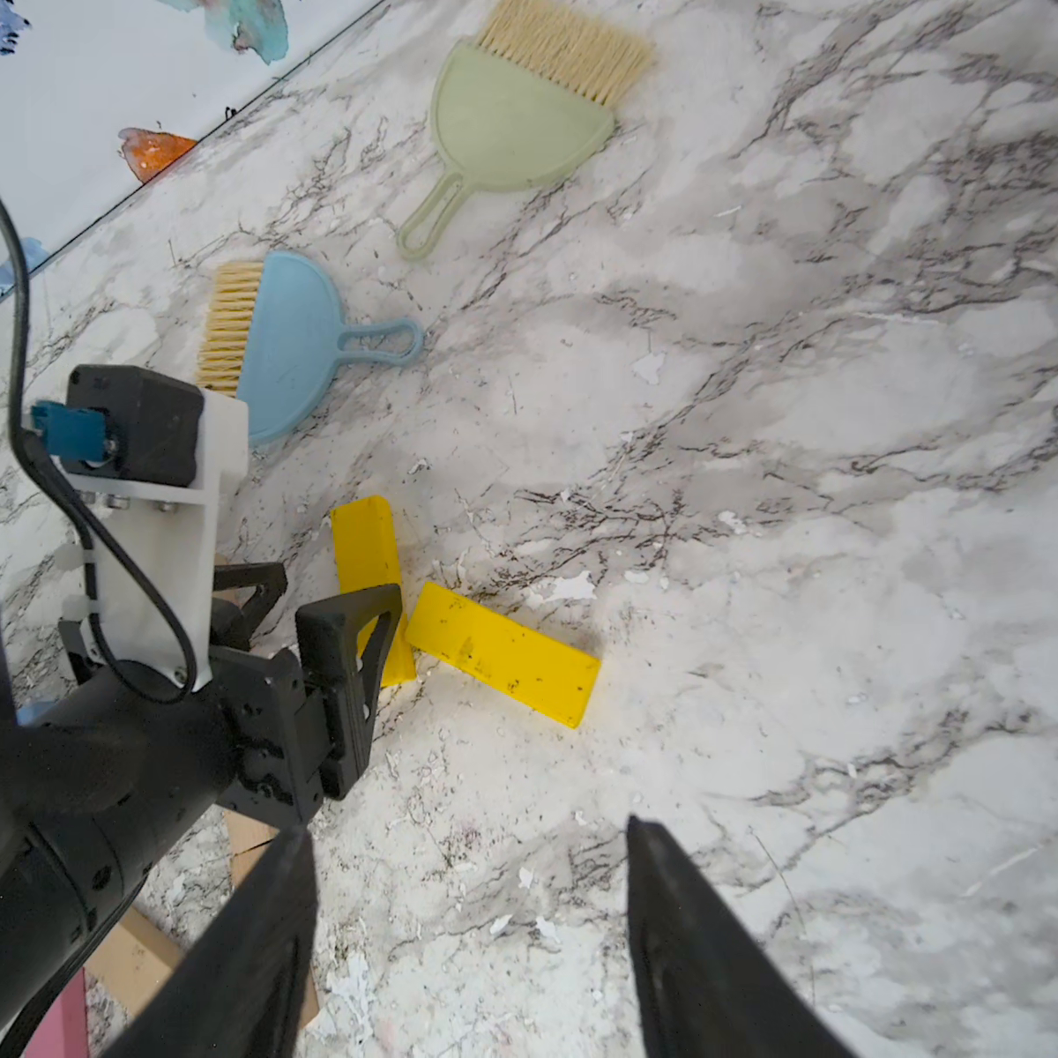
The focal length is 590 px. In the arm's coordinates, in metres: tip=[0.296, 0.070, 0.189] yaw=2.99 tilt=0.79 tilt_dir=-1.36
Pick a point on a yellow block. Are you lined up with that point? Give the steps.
Yellow block: pixel (547, 674)
Spot straight below the gripper: (599, 760)
Gap right in the image ≈ -0.019 m
Gap up in the image ≈ 0.034 m
Image right, in the arm's axes = (cos(yaw), sin(yaw)) = (cos(2.99), sin(2.99)) = (-0.989, 0.151)
Image up, in the arm's axes = (-sin(yaw), cos(yaw)) = (-0.151, -0.989)
Move = gap right × image right + gap up × image up = -0.019 × (-0.989, 0.151) + 0.034 × (-0.151, -0.989) = (0.014, -0.036) m
Goal = tip + move = (0.296, 0.070) + (0.014, -0.036) = (0.310, 0.034) m
Distance to move = √(0.014² + (-0.036)²) = 0.039 m
Lined up (within 0.02 m)? 0.039 ≥ 0.02, so no
